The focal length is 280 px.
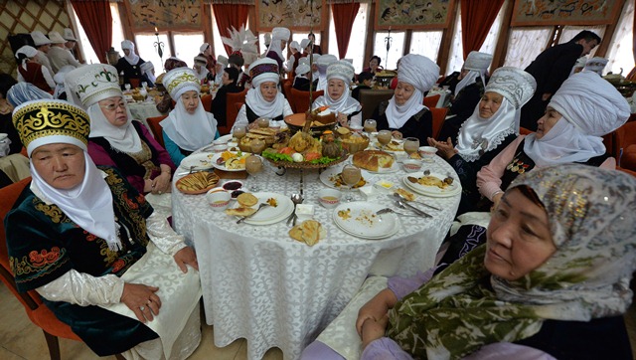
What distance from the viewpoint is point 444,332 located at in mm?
1021

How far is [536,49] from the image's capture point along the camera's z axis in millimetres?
9961

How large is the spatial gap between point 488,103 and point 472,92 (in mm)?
2462

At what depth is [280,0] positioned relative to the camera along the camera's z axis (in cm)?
1150

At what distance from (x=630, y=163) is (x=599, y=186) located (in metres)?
4.16

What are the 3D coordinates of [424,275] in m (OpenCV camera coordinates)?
(0.58, 0.52, 1.53)

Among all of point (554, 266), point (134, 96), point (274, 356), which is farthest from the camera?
point (134, 96)

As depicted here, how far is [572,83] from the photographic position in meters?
2.05

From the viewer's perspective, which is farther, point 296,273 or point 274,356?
point 274,356

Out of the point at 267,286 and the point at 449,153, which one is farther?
the point at 449,153

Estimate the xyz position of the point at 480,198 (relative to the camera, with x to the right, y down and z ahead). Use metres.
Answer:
(1.47, 0.17, 2.54)

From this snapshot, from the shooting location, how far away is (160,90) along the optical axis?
6504 mm

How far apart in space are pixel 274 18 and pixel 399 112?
34.3 feet

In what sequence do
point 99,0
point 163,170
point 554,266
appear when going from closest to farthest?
point 554,266
point 163,170
point 99,0

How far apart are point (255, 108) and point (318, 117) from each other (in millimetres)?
1817

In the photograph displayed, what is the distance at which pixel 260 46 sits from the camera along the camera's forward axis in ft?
41.6

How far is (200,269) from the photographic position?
170cm

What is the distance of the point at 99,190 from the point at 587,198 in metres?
2.14

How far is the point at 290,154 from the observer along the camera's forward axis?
191cm

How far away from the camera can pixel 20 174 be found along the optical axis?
9.30 feet

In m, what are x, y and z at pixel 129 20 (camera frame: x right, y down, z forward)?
(-7.01, -5.94, 10.43)

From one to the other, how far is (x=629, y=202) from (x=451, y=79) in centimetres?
891

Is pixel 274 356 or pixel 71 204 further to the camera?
pixel 274 356
